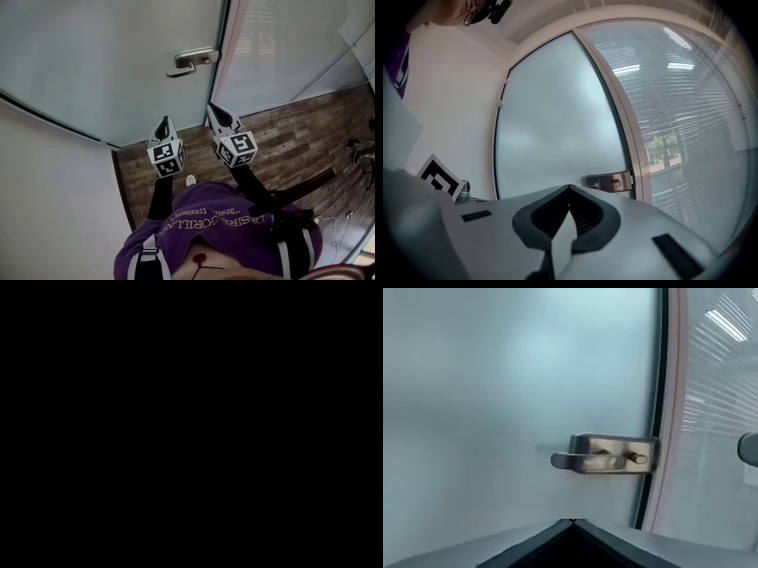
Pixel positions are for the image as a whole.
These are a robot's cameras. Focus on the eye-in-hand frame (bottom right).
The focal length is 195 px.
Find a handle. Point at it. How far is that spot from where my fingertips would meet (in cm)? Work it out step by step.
Where the fingertips would meet: pixel (581, 513), depth ~ 11.0 cm
Handle: pixel (601, 457), depth ~ 32.9 cm
Forward = object depth - fingertip depth = 32.9 - 11.0 = 21.9 cm
Right of the fingertips ~ 5.0 cm
Down from the fingertips ~ 0.4 cm
Distance = sqrt(forward**2 + right**2 + down**2) = sqrt(21.9**2 + 5.0**2 + 0.4**2) = 22.5 cm
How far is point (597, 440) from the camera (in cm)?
33.0
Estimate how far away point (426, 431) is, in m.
0.250
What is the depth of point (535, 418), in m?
0.307
